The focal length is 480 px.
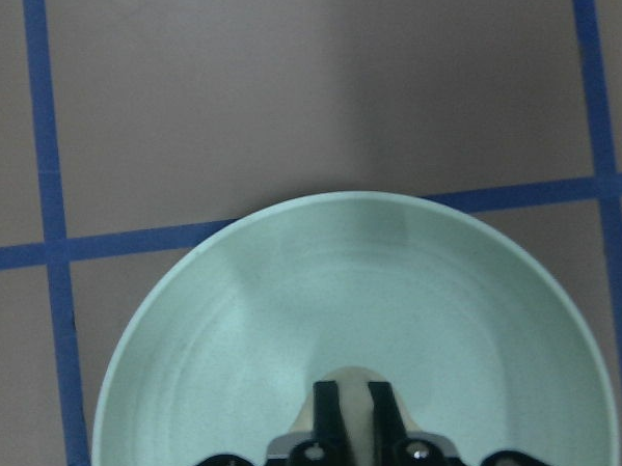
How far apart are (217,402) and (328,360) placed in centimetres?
5.0

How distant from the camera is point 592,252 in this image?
0.679ft

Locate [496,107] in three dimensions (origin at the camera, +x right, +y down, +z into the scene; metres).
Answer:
(0.081, -0.055, 0.209)

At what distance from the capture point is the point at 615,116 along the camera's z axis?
8.20 inches

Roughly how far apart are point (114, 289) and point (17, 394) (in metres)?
0.062

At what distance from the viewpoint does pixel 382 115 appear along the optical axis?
0.685 feet

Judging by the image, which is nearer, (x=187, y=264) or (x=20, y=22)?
(x=187, y=264)

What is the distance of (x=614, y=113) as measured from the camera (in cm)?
20.8

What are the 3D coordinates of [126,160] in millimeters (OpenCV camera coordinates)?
(-80, -31, 209)

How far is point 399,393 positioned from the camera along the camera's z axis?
0.649ft

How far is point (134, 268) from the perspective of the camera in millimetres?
208

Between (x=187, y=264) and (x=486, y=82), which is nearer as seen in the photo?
(x=187, y=264)

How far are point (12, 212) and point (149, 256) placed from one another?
0.204 feet

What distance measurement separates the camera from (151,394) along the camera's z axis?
194 millimetres

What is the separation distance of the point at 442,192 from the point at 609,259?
7.8 cm

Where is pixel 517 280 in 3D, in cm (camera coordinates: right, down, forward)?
(8.1, 1.9, 18.7)

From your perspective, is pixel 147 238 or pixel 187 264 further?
pixel 147 238

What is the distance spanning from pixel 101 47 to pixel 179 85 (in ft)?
0.125

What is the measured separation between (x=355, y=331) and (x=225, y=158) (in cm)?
9.3

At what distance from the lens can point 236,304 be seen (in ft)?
0.658

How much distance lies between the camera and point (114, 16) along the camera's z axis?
21.1 cm
